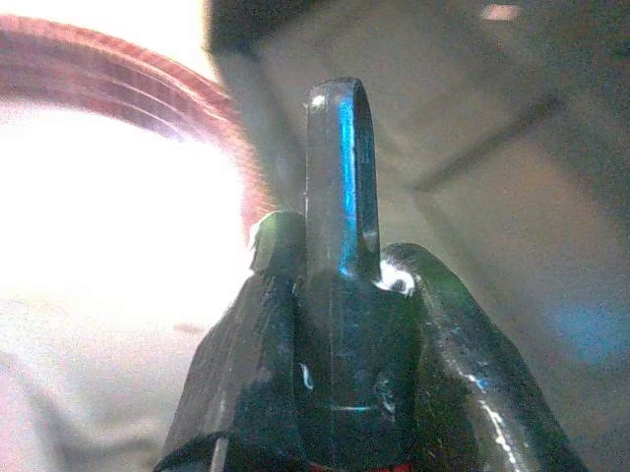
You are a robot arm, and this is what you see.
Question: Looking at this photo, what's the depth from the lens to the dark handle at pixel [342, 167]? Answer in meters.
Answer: 0.073

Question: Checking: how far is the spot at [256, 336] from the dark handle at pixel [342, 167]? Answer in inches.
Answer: 1.3

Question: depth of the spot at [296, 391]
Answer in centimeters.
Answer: 6.8

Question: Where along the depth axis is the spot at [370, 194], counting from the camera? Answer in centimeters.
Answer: 7.4

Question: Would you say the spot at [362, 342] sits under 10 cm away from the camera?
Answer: Yes.

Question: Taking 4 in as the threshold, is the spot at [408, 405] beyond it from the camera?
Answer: No.

